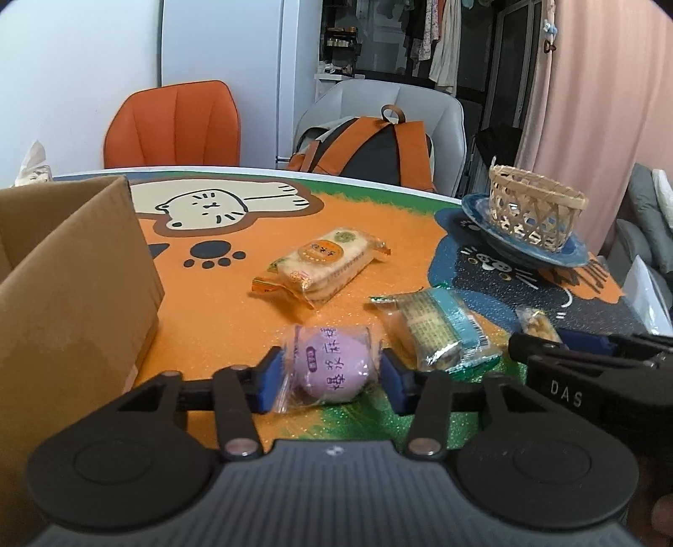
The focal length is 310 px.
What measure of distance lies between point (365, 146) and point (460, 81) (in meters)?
2.647

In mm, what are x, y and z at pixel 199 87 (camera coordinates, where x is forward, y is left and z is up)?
(834, 448, 645)

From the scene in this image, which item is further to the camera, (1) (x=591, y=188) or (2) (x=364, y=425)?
(1) (x=591, y=188)

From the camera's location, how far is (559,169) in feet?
3.919

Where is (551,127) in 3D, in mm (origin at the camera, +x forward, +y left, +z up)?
(1080, -1028, 723)

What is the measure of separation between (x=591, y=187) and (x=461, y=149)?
48.22 inches

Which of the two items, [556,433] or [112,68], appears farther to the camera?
[112,68]

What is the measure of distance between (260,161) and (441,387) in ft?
3.590

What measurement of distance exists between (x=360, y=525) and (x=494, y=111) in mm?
3242

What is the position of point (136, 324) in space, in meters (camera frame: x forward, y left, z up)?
(0.134, 0.099, -0.022)

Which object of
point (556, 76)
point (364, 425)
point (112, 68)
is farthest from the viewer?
point (556, 76)

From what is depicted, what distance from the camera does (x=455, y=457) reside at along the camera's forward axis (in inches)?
2.16

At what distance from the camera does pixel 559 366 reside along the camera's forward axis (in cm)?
10.8

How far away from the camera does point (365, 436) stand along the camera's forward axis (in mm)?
138

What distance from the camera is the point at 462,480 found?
47 millimetres

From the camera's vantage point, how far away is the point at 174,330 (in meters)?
0.182

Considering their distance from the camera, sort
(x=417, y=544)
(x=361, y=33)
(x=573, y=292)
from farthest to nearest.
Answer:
(x=361, y=33)
(x=573, y=292)
(x=417, y=544)

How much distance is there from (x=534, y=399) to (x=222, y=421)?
86 mm

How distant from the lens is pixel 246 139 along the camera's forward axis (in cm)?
99.2

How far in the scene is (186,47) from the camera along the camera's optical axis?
790 millimetres

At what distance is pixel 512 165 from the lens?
1358 millimetres

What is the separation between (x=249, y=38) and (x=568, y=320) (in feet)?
3.657

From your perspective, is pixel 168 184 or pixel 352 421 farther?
pixel 168 184
